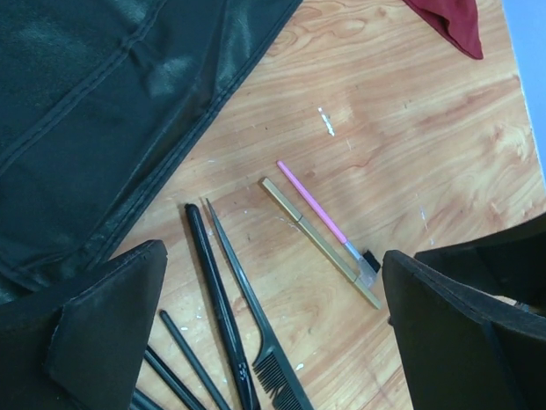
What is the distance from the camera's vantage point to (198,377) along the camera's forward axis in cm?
22.9

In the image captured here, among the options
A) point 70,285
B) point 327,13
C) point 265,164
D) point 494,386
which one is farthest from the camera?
point 327,13

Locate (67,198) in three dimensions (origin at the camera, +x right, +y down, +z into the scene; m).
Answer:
(-0.102, -0.003, 0.188)

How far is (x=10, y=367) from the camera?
63mm

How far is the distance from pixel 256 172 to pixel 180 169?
0.178 ft

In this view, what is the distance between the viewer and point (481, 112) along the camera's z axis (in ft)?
1.464

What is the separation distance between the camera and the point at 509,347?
6.8 centimetres

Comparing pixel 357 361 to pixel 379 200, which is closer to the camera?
pixel 357 361

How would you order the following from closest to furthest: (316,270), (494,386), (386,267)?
(494,386) < (386,267) < (316,270)

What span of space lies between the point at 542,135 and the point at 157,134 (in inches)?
22.68

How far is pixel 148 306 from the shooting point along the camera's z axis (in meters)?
0.131

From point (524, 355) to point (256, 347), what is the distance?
0.687ft

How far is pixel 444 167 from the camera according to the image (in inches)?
15.57

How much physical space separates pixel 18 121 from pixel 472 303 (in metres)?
0.203

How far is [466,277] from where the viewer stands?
257 millimetres

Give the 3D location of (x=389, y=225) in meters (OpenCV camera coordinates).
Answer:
(0.105, 0.019, 0.339)

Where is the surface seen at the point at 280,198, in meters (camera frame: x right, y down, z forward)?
(0.005, -0.005, 0.269)

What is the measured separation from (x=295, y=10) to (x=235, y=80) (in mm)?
83

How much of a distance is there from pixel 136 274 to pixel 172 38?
154mm

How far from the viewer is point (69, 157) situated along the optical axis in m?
0.189

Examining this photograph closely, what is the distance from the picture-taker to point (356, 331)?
0.308 m

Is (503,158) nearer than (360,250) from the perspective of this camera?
No

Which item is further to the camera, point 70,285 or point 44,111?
point 44,111
